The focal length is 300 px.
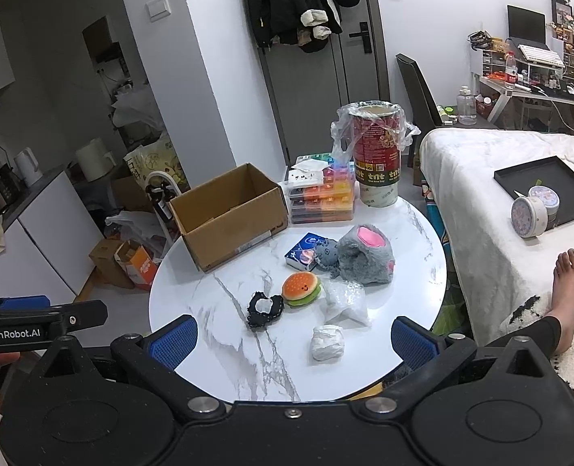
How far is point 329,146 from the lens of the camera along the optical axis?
83.35 inches

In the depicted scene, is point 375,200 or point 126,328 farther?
point 126,328

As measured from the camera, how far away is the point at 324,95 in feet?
6.132

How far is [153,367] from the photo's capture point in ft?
0.223

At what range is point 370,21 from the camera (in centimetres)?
148.2

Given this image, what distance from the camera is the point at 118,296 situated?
1629 millimetres

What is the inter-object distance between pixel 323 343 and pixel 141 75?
2042 millimetres

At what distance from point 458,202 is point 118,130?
2297 mm

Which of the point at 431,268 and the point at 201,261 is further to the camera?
the point at 201,261

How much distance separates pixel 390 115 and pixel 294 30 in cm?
133.1

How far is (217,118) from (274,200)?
27.61 inches

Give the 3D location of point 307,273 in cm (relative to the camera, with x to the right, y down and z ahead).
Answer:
(3.2, 6.5, 47.9)

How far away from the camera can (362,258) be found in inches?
17.62

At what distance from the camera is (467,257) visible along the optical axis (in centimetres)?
96.8

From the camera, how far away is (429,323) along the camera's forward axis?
38.9 centimetres

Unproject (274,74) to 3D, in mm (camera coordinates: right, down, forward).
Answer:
(-86, -1051, 1809)

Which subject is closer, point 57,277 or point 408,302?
point 408,302
